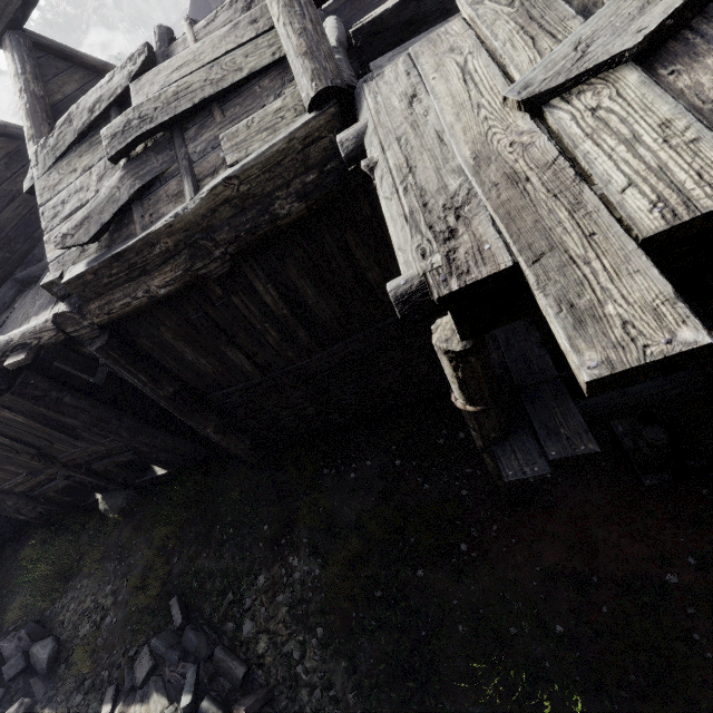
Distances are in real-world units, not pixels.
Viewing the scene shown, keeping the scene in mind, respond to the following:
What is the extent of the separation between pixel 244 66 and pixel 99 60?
633 cm

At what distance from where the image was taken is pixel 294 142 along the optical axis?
3.68 m

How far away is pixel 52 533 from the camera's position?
418 inches

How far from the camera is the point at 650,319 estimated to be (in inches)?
61.6

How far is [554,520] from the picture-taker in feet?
17.4

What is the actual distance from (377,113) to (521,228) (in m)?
1.91

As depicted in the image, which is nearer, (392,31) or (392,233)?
(392,233)

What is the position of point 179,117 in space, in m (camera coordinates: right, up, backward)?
(-2.11, 2.86, -4.26)

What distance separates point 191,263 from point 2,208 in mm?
6375

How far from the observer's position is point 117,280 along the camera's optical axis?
4797mm

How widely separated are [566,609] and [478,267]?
5076 millimetres

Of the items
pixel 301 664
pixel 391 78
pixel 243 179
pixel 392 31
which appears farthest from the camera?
pixel 301 664

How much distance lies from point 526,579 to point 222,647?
509 centimetres

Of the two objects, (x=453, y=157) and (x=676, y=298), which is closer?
(x=676, y=298)

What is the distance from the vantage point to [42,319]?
539 centimetres

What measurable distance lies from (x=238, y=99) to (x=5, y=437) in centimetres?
829

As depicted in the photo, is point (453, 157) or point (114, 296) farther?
point (114, 296)

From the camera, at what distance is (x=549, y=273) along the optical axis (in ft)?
6.04

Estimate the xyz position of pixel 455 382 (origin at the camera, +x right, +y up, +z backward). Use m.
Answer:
(0.92, -0.24, -3.33)

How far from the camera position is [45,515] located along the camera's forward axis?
10656 mm

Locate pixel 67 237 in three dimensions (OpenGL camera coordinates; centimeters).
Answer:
(-379, 156, -468)

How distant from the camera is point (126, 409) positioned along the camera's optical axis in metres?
8.01

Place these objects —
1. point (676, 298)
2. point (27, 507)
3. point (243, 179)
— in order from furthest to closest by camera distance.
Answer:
1. point (27, 507)
2. point (243, 179)
3. point (676, 298)
